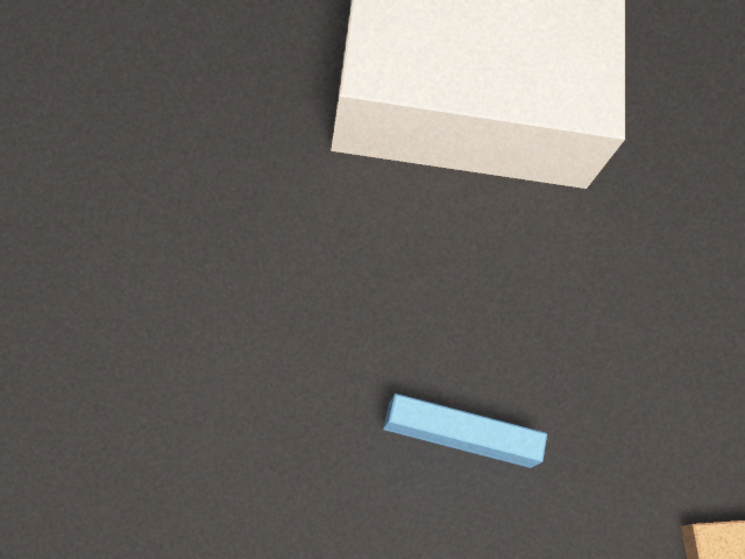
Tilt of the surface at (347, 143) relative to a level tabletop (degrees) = 90
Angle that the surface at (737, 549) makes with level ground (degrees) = 0
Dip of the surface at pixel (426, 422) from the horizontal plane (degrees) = 1
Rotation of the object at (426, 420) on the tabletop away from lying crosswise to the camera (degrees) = 13
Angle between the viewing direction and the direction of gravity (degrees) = 21
